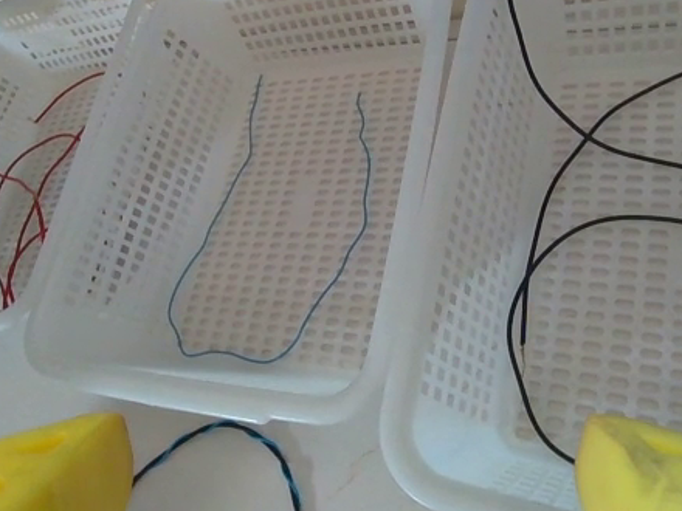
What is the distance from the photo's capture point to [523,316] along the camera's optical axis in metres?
0.382

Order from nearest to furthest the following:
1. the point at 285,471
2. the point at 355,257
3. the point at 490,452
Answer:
the point at 490,452 → the point at 285,471 → the point at 355,257

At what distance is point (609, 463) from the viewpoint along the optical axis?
85 millimetres

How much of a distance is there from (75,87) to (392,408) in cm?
56.2

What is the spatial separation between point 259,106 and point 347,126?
9.9 centimetres

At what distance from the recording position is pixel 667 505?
71 millimetres

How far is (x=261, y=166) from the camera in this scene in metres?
0.523

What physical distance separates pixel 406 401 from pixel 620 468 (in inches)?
8.64

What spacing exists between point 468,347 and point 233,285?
212 mm

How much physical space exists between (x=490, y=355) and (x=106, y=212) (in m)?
0.299

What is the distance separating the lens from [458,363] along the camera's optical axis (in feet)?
1.104

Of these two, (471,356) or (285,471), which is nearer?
(471,356)

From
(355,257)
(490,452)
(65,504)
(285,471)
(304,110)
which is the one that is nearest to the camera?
(65,504)

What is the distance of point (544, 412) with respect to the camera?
0.359m

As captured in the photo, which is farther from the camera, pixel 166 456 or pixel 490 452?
pixel 166 456

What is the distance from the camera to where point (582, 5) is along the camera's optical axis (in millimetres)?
398

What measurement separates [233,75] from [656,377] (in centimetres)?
42.4

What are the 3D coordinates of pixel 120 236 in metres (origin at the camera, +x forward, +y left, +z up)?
(0.469, 0.170, 0.015)

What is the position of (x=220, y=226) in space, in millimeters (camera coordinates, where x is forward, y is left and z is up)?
(515, 101, 25)

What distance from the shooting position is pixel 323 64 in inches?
21.10

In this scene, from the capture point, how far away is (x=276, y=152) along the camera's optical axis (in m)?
0.523

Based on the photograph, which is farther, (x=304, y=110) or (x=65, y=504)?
(x=304, y=110)

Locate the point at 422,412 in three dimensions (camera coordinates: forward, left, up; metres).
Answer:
(0.302, -0.040, -0.077)
